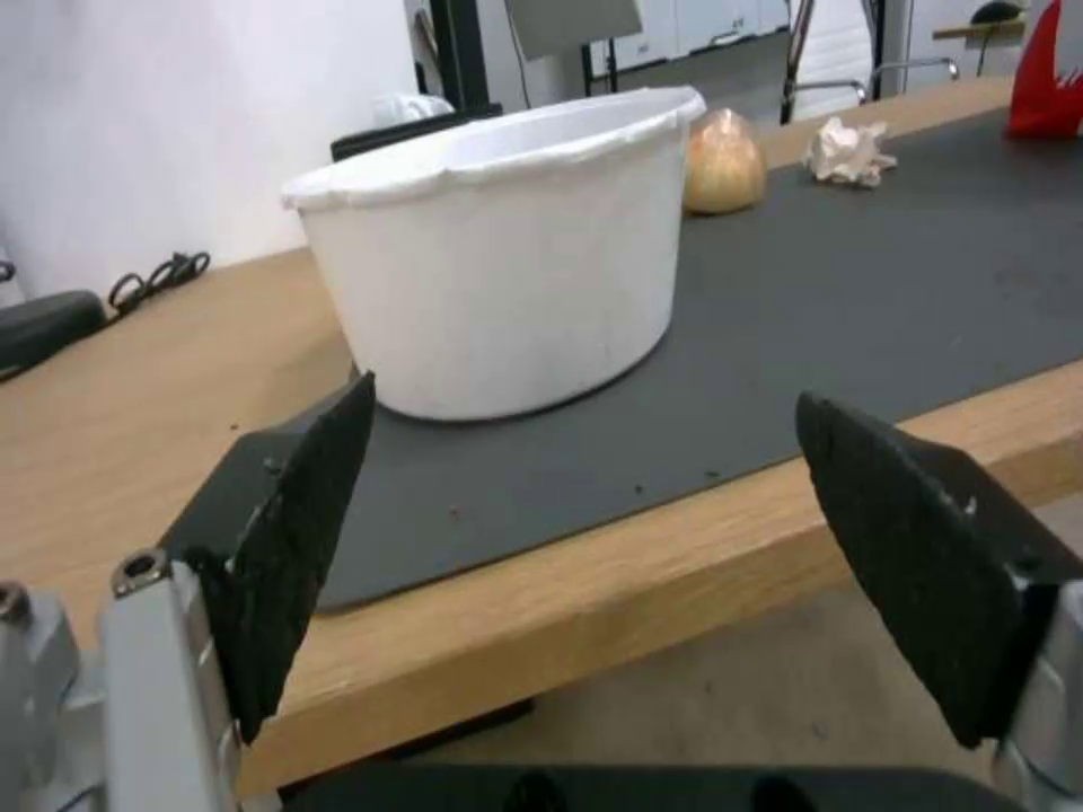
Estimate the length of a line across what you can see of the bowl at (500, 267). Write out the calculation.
Actual size ~ 17.0 cm
Opposite edges: (337, 312), (680, 218)
Size in pixels = sqrt((680 - 337)**2 + (312 - 218)**2) = 356 px
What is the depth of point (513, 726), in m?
1.12
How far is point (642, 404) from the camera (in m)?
0.25
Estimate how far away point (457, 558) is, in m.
0.20
